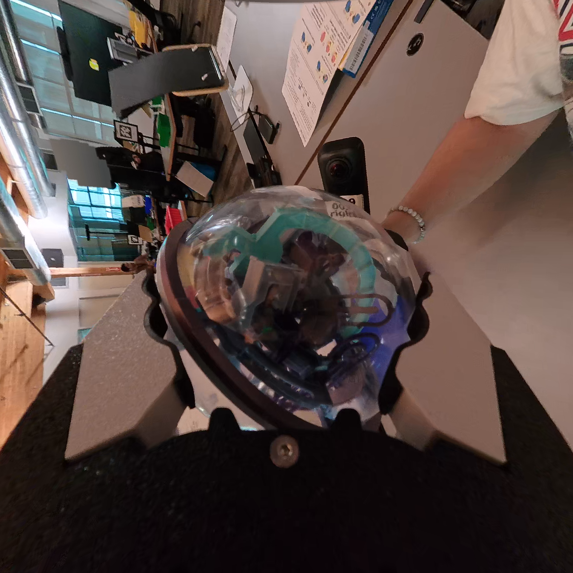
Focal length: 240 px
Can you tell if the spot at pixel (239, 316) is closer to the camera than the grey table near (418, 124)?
yes

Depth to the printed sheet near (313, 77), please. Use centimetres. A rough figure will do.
71 centimetres or so.

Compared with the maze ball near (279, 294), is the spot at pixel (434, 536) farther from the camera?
no

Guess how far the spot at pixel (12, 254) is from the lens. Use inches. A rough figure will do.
160 inches or so.

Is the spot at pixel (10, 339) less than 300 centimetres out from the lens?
no

